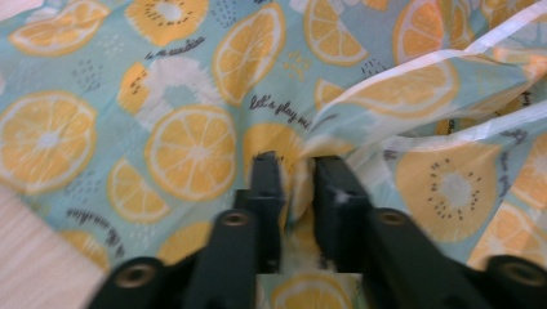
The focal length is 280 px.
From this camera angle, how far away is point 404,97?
0.321 feet

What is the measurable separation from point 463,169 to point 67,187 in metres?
0.18

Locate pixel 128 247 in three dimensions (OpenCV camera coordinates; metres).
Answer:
(-0.072, 0.046, 0.137)

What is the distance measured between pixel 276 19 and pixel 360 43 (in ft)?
0.13

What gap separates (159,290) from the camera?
0.05 m

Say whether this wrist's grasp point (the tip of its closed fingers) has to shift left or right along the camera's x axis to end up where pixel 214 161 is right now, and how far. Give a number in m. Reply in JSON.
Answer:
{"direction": "left", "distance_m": 0.041}

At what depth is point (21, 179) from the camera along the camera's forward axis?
0.447 ft

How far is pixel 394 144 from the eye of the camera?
105mm

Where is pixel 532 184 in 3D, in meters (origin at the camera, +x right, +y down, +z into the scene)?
(0.114, 0.013, 0.123)

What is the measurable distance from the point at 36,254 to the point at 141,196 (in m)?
0.06

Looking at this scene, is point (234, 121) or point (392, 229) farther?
point (234, 121)

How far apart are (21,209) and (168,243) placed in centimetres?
8.4

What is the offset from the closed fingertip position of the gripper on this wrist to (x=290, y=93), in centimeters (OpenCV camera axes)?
(-0.2, -3.5, 1.1)

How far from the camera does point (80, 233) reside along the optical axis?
13.9cm

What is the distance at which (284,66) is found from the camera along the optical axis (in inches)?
4.97

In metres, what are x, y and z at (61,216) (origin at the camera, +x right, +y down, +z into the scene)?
(-0.107, 0.031, 0.140)

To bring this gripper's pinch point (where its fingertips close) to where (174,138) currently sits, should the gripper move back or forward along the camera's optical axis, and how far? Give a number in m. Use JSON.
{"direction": "forward", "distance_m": 0.038}

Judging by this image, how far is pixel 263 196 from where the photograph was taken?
0.250 ft

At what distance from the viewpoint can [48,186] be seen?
0.14 metres

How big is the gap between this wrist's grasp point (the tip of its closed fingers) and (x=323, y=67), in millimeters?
51

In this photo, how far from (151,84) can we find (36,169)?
0.07 meters

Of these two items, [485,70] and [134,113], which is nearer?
[485,70]

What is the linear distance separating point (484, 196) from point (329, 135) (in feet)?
0.26

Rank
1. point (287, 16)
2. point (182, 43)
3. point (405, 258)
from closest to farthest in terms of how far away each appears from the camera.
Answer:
point (405, 258) < point (287, 16) < point (182, 43)

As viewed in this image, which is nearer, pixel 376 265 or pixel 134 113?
pixel 376 265

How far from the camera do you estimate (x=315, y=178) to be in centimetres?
9.1

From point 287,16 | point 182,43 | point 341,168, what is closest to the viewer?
point 341,168
